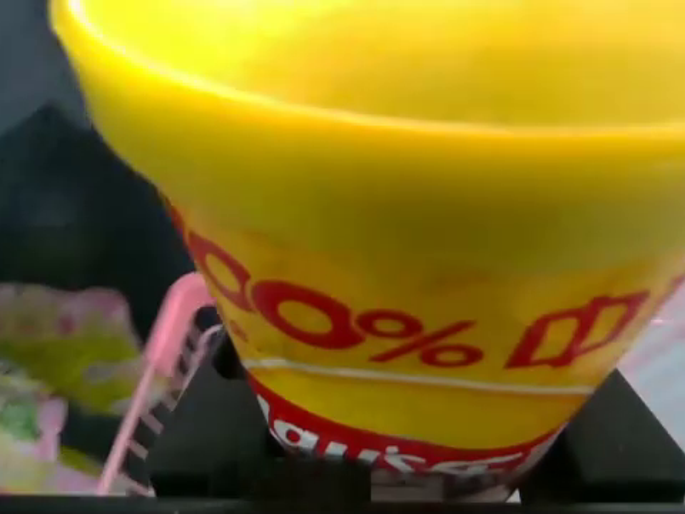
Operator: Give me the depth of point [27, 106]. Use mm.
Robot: Estimated at 265 millimetres.
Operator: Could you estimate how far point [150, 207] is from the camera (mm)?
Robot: I'd estimate 396 millimetres.
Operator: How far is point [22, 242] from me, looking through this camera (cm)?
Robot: Depth: 38.5 centimetres.
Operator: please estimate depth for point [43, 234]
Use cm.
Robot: That's 38.2 centimetres.
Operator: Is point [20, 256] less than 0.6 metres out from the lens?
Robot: yes
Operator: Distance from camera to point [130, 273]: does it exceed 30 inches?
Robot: no
